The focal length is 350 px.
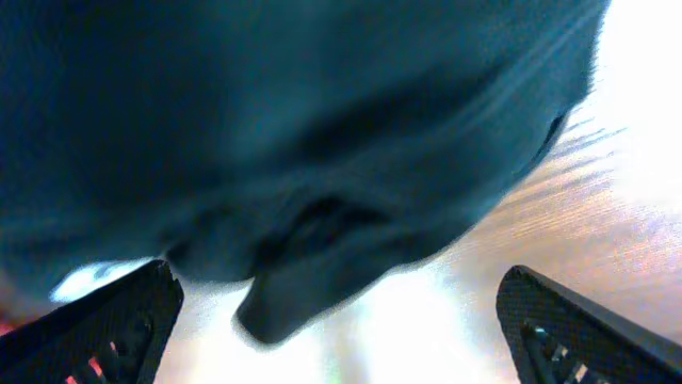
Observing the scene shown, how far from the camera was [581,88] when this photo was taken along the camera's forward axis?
11.5 cm

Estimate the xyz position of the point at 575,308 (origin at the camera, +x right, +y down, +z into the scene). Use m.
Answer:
(0.046, 0.023, 0.067)

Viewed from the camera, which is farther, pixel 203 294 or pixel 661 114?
pixel 203 294

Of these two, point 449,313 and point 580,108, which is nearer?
point 580,108

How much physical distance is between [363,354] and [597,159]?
220mm

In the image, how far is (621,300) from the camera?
207mm

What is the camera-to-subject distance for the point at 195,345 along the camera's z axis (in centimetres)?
28.2

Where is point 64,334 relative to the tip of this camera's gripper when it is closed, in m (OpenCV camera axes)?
(-0.046, -0.010, -0.036)

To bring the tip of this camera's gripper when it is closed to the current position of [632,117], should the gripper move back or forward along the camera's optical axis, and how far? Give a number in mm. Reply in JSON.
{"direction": "forward", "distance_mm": 28}

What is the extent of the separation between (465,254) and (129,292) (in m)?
0.156

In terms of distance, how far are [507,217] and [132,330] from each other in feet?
0.500

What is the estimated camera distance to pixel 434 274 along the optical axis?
19.6 centimetres

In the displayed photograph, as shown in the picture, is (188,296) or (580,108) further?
(188,296)

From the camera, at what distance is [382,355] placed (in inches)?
11.01

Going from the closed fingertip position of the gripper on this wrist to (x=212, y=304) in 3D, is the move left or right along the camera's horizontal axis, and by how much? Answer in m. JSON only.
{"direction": "left", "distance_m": 0.085}

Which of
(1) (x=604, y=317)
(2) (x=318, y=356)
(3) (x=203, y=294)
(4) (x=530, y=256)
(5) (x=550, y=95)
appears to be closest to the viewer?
(1) (x=604, y=317)

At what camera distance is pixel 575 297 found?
0.071m

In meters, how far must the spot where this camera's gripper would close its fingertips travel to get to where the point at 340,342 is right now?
0.190

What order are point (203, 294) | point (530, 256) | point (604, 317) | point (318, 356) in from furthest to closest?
point (318, 356) > point (203, 294) > point (530, 256) > point (604, 317)

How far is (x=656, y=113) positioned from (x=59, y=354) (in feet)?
0.592

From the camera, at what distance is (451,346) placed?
0.861 ft

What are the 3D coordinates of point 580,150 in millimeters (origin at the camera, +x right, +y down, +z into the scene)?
(94, -16, 134)

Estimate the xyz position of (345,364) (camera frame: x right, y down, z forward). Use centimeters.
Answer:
(0.7, 14.9, 29.6)

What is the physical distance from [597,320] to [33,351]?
0.311 feet

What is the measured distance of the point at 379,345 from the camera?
0.869 ft

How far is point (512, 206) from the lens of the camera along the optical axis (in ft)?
0.512

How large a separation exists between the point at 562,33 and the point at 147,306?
0.136 m
